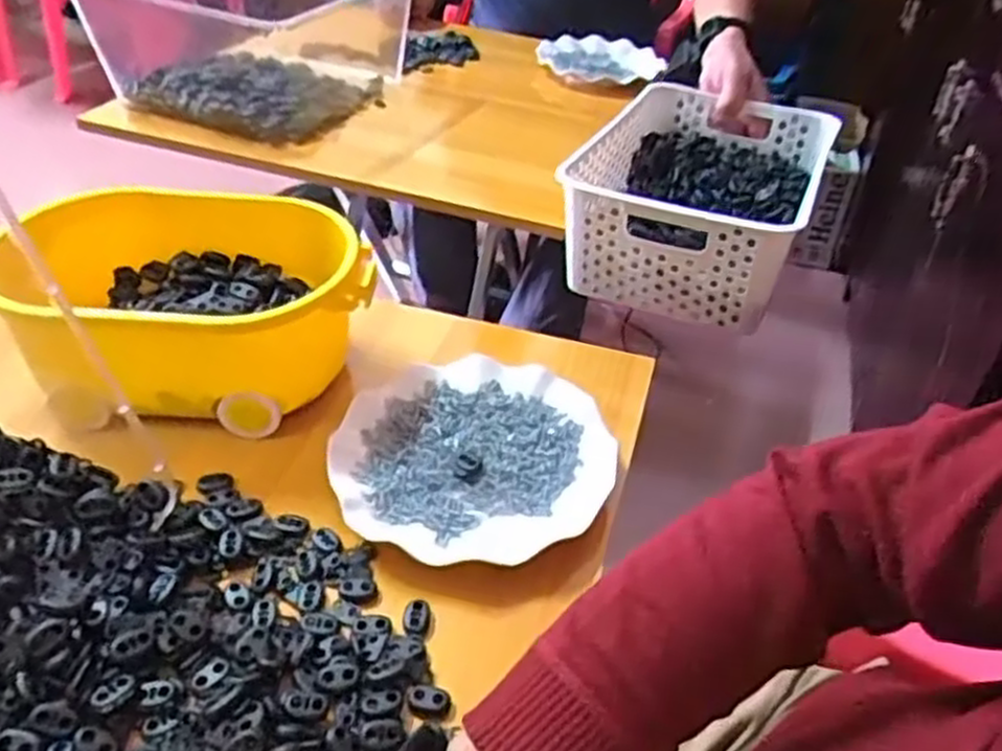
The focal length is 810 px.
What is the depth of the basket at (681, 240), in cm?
77.9
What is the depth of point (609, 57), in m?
1.233
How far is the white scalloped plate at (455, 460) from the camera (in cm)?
54.7
